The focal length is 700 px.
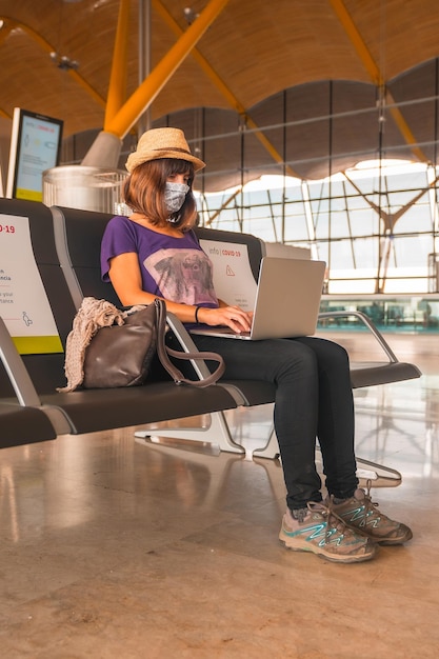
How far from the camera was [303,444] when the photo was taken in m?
2.03

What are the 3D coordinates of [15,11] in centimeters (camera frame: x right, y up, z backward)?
(-484, 755, -1672)

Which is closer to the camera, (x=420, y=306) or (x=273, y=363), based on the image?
(x=273, y=363)

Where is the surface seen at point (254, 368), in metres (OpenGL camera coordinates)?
(0.11, -0.12, -2.18)

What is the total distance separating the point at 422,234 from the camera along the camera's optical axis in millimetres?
17453

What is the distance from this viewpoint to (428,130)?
56.1ft

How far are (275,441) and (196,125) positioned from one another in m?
18.1

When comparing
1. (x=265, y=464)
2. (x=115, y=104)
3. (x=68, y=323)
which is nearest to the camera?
(x=68, y=323)

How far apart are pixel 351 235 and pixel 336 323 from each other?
239 cm

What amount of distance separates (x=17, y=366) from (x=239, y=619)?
78cm

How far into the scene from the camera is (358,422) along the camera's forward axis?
433cm

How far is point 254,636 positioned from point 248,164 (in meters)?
18.7

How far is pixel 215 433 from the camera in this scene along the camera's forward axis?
3572 millimetres

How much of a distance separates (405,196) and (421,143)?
1.30 metres

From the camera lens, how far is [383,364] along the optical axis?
2.88 meters

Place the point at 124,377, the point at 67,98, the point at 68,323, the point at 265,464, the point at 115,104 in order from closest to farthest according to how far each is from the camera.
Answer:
the point at 124,377 → the point at 68,323 → the point at 265,464 → the point at 115,104 → the point at 67,98

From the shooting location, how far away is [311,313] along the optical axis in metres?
2.37

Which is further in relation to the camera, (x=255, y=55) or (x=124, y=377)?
(x=255, y=55)

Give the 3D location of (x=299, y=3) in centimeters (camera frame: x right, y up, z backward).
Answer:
(179, 727, -1573)

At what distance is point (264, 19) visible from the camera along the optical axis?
16.5 m

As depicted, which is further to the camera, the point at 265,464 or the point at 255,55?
the point at 255,55

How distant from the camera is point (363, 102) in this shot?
17.9 m

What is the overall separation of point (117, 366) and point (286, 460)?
0.56m
